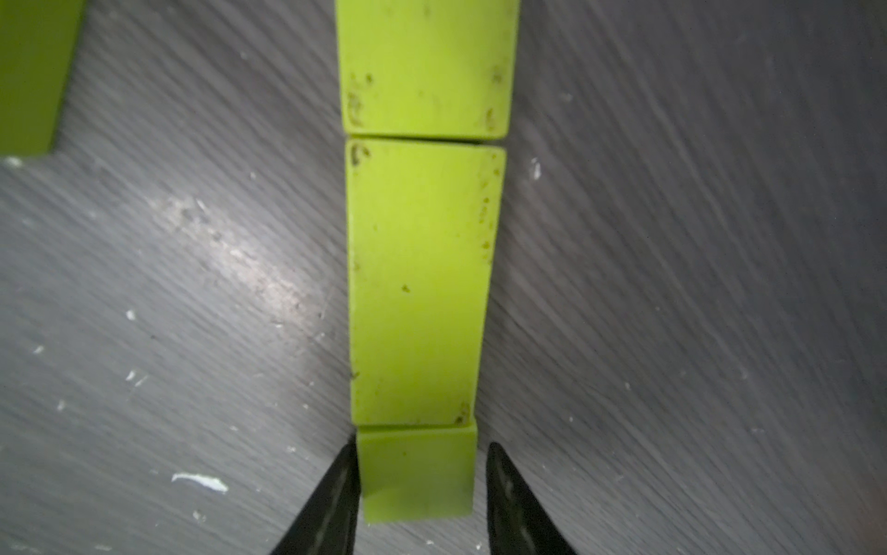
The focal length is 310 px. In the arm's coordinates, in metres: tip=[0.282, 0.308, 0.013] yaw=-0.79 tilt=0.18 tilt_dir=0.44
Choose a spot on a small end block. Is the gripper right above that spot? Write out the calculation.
Small end block: pixel (416, 472)
Going straight down, the gripper lands at: (431, 456)
Gap right in the image ≈ -0.005 m
Gap up in the image ≈ 0.011 m, ignoring height (the point only appears below the landing spot because of the viewpoint)
Image right, in the arm's axes = (cos(yaw), sin(yaw)) = (cos(-0.79), sin(-0.79)) = (0.704, -0.710)
Image up, in the arm's axes = (-sin(yaw), cos(yaw)) = (0.710, 0.704)
Move = gap right * image right + gap up * image up = -0.005 * (0.704, -0.710) + 0.011 * (0.710, 0.704) = (0.004, 0.011) m
Target = tip + move = (0.282, 0.308) + (0.004, 0.011) = (0.286, 0.319) m
Distance to move = sqrt(0.004^2 + 0.011^2) = 0.012 m
Lined up (within 0.02 m)? 0.012 < 0.02, so yes
